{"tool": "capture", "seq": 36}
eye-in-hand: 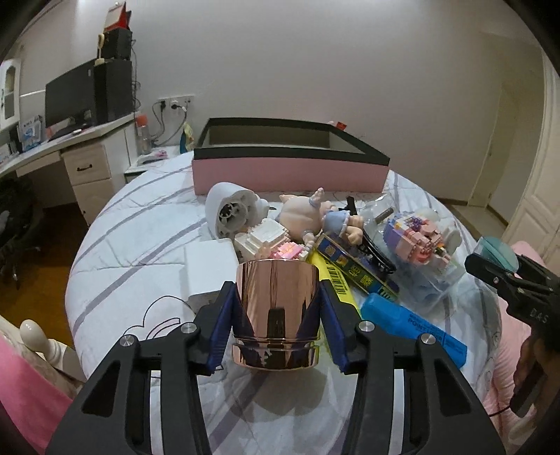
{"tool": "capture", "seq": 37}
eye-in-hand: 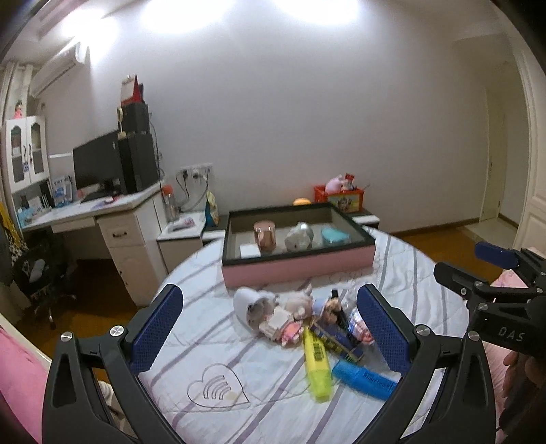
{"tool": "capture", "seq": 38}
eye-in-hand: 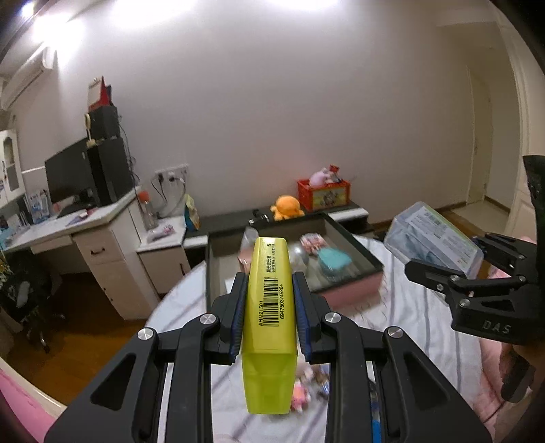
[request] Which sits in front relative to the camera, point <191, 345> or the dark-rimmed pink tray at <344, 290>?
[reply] Point <191, 345> is closest.
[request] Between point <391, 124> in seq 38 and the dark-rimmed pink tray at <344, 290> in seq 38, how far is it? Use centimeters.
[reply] Close to 174.6 cm.
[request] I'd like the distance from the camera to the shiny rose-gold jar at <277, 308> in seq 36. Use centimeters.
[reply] 8.9 cm, roughly.
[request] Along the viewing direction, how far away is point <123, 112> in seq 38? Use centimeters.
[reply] Depth: 100.4 cm.
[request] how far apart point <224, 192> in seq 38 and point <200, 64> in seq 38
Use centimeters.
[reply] It's about 90.4 cm.
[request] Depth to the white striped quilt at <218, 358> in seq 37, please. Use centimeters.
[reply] The white striped quilt at <218, 358> in seq 37 sits about 21.7 cm away.
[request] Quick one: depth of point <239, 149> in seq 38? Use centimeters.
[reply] Depth: 129.9 cm.
